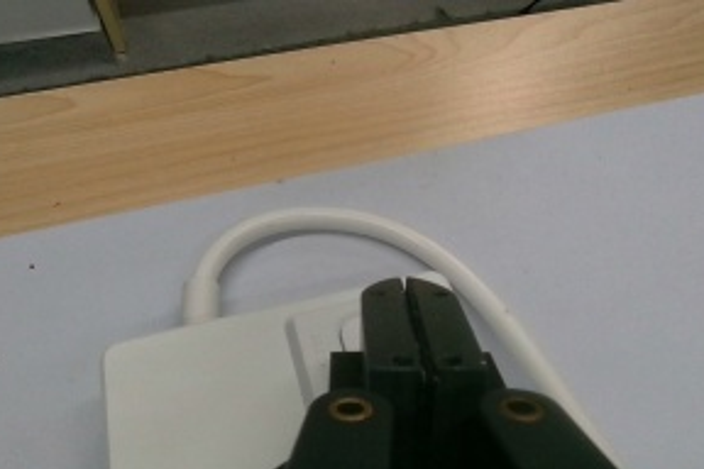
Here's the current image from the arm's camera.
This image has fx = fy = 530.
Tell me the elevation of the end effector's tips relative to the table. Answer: The drop is 3.9 cm.
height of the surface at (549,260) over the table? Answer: Its height is 0.0 cm.
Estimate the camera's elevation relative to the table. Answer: The camera is at 14.0 cm.
